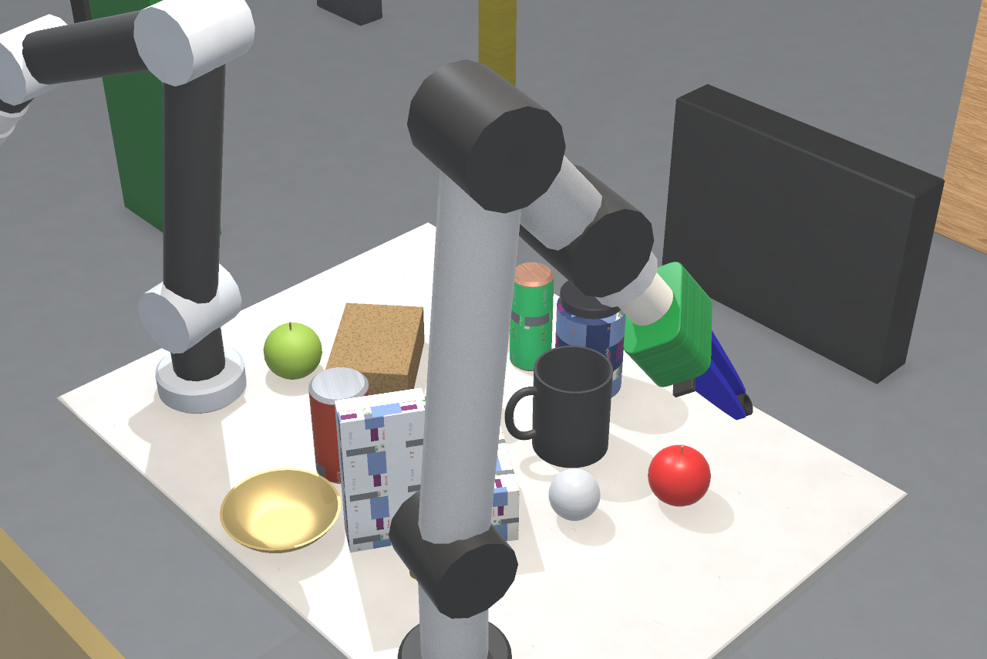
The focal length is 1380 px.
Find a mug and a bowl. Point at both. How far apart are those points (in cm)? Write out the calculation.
Mug: pixel (564, 414), depth ≈ 154.5 cm
Bowl: pixel (280, 510), depth ≈ 152.4 cm
Offset across the image ≈ 33.2 cm
Depth offset = 154.5 - 152.4 = 2.1 cm
Straight-line distance = sqrt(offset across the image^2 + depth offset^2) = sqrt(33.2^2 + 2.1^2) = 33.3 cm
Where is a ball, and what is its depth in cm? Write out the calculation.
Location: (574, 495)
Opposite edges: (556, 476), (592, 513)
Size in pixels = sqrt((592 - 556)^2 + (513 - 476)^2) = 52 px
Physical size ≈ 5.5 cm
Distance from the camera = focal length * physical size / size in pixels = 1380 * 5.5 / 52 = 146.0 cm
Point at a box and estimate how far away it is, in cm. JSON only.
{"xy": [380, 345], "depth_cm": 169.0}
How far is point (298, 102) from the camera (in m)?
3.740
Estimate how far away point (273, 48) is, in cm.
402.9
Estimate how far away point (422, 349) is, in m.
1.770
